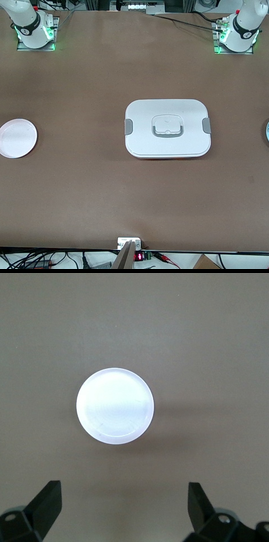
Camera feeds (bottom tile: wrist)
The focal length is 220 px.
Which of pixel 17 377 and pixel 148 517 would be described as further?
pixel 148 517

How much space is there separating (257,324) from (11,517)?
58.8 centimetres

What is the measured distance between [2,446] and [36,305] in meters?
0.35

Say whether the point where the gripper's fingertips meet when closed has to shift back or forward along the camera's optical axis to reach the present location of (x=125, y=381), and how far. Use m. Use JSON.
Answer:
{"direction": "forward", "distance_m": 0.365}

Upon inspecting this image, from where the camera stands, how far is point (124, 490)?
572 millimetres

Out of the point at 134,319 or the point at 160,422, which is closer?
the point at 134,319

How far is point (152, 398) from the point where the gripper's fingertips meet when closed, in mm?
364

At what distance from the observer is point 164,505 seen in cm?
57.6

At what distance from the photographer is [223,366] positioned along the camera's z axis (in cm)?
52.1

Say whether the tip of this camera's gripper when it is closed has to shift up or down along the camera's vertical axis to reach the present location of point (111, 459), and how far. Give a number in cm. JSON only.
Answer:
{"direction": "down", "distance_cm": 7.5}

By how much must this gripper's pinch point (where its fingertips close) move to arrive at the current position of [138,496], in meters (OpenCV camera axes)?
(0.017, 0.177, 0.410)

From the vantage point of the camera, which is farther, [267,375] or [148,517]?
[148,517]

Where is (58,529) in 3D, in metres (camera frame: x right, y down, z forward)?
(-0.209, 0.333, 0.592)

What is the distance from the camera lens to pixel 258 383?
526 millimetres

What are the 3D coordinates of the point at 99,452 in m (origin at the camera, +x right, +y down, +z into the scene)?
(-0.088, 0.116, 0.558)

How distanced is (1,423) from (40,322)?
267 mm

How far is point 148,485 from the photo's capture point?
1.867 ft

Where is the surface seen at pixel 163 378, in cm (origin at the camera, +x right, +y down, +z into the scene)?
(7.0, -7.0, 52.8)

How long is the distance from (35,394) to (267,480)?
2.092 ft

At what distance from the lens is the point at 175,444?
552 mm

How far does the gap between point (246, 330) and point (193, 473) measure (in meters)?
0.38

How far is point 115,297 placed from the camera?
500 millimetres

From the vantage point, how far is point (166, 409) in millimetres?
540

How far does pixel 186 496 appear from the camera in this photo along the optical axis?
0.57m

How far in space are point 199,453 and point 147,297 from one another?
0.40 m

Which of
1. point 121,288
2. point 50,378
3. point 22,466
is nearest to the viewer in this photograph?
point 121,288

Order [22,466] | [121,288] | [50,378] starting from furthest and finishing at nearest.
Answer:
[22,466], [50,378], [121,288]
